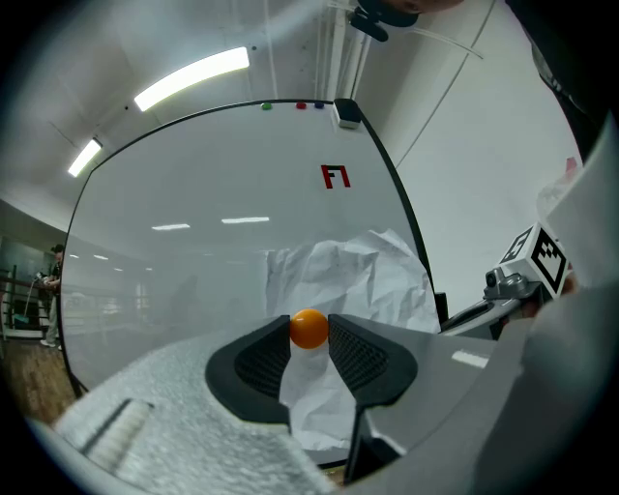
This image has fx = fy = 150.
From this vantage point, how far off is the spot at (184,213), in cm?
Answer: Roughly 20.8 centimetres
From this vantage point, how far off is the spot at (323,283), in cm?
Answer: Roughly 20.0 centimetres
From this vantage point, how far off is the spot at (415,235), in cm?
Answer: Roughly 24.0 centimetres
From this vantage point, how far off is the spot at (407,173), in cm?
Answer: Roughly 106.8 centimetres
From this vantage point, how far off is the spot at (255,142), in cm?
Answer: Roughly 26.6 centimetres
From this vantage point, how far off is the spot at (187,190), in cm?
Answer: Roughly 22.0 centimetres
